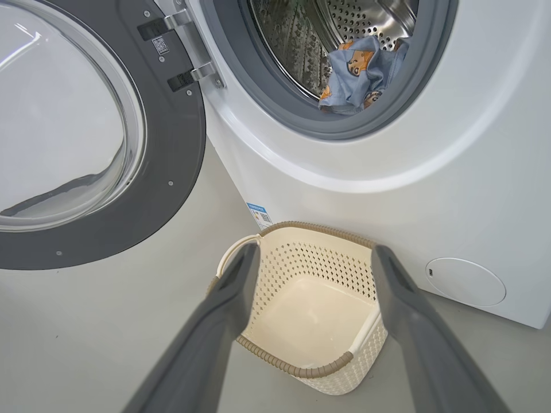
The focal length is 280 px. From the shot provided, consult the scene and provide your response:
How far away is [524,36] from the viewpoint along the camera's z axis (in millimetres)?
180

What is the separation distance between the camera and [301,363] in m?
0.46

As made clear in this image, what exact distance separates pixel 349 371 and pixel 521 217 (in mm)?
271

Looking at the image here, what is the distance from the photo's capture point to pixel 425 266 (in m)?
0.40

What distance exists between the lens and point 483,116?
231 mm

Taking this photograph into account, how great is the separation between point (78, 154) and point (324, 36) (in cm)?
51.6

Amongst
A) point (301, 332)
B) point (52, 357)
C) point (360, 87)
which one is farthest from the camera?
point (52, 357)

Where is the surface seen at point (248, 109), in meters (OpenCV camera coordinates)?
(-0.041, -0.152, 0.446)

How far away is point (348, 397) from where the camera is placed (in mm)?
407

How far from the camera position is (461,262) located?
347mm

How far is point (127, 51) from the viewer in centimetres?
37.5

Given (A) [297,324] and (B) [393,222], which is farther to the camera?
(A) [297,324]

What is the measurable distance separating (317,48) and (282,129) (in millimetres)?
288

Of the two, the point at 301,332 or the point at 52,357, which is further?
the point at 52,357

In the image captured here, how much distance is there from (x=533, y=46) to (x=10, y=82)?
1.709ft

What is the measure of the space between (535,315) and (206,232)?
0.72 m

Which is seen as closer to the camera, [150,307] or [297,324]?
[297,324]

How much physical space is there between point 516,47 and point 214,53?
355 mm

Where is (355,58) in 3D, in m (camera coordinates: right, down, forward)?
(0.099, -0.185, 0.338)

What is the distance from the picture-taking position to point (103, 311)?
72.2cm

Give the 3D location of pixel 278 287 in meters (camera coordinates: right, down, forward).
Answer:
(0.008, 0.165, 0.578)

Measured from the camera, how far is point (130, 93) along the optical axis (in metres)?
0.40

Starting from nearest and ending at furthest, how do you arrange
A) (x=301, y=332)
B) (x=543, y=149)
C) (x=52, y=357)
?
1. (x=543, y=149)
2. (x=301, y=332)
3. (x=52, y=357)
